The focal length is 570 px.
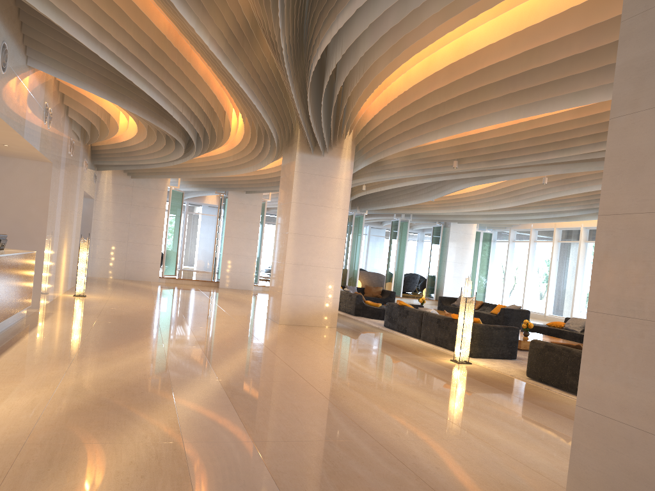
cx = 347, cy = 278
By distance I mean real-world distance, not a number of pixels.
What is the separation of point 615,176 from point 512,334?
652 cm

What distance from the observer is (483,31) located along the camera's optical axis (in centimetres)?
629

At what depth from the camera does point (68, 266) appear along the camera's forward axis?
1356 centimetres

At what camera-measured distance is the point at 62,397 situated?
484 cm

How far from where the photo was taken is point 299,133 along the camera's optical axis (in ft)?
37.6

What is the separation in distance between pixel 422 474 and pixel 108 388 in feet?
10.1

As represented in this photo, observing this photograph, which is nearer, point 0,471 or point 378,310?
point 0,471

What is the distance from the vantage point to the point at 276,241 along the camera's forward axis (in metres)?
12.4

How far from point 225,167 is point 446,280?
451 inches

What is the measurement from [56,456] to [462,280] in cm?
2154

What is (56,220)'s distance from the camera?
11094 mm

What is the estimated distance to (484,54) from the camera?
6650 mm

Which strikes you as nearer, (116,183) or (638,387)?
(638,387)

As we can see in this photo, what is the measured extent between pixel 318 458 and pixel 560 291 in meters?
18.8

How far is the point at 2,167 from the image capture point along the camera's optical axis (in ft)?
32.1

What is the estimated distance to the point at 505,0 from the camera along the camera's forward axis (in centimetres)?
557

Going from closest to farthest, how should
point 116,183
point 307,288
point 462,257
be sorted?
point 307,288 < point 116,183 < point 462,257

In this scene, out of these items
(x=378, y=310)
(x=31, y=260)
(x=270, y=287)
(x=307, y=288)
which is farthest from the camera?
(x=378, y=310)

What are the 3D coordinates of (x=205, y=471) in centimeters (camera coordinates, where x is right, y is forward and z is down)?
(-89, 357, 122)

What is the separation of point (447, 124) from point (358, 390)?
4387 mm

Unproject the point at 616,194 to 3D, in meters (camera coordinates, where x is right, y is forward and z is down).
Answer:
(1.69, 3.56, -0.53)

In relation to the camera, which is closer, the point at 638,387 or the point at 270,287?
the point at 638,387

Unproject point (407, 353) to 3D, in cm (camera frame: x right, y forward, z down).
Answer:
(100, 939, 125)
